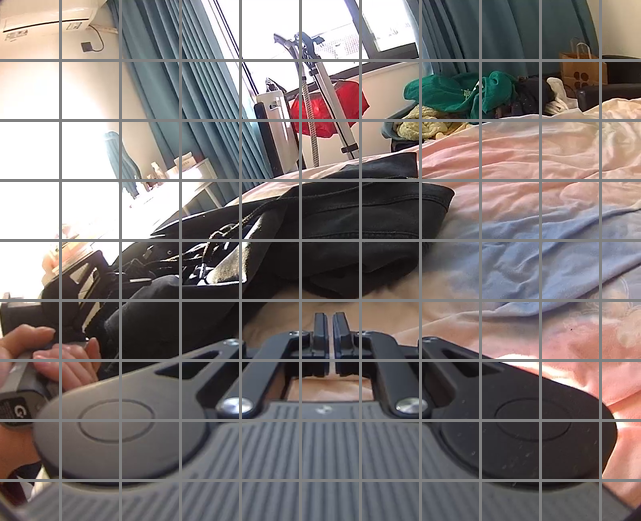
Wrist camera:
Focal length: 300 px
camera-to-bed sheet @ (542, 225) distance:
30.2cm.
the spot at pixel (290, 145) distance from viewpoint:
130.0cm.
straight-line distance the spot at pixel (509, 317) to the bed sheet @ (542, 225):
16.1cm.
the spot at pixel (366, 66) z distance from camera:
154.7cm.
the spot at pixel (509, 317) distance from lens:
23.2cm.
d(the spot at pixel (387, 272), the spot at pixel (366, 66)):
171.8cm.
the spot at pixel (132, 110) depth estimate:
162.3cm.
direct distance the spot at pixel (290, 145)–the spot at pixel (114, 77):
153.0cm.
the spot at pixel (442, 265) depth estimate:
32.5cm.
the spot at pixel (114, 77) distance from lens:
144.0cm.
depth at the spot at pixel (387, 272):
33.0cm.
